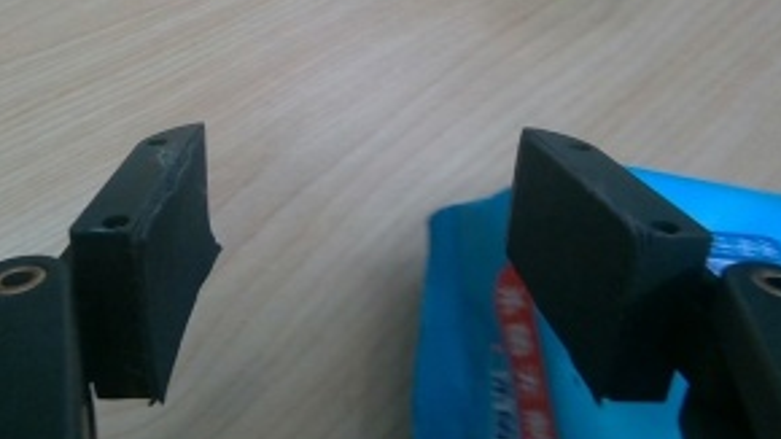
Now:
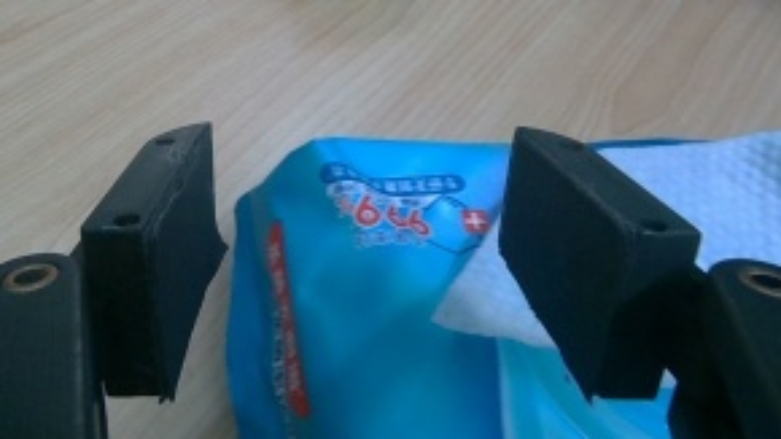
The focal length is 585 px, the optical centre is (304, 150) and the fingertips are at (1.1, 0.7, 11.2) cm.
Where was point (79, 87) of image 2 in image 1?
[242, 44]
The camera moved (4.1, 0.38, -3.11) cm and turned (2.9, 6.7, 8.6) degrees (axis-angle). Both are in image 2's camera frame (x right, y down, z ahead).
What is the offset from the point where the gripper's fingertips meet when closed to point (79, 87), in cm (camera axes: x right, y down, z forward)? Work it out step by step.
In image 1: (242, 44)
Lens distortion: small
With the camera's turn undone = (242, 44) rotated by (-2.9, -6.7, -8.6) degrees = (159, 88)
Parallax in x = 159 - 79 = 80 px
Pixels from centre = 159 - 304 = -145 px
Depth = (focal length * move right - pixels from centre * move ahead) / parallax = (585 * 4.1 - (-145) * (-3.11)) / 80 = (2398.5 - 450.95) / 80 = 1947.55 / 80 = 24.3 cm
Right of the camera = (x - centre x) * depth / focal length = (79 - 304) * 24.3 / 585 = -9.3 cm
Down from the camera = (y - centre y) * depth / focal length = (87 - 150) * 24.3 / 585 = -2.6 cm
From the fingertips = (right, down, depth) - fingertips = (-9.3, -2.6, 24.3) - (1.1, 0.7, 11.2) = (-10.4, -3.3, 13.1) cm
Between the fingers? no
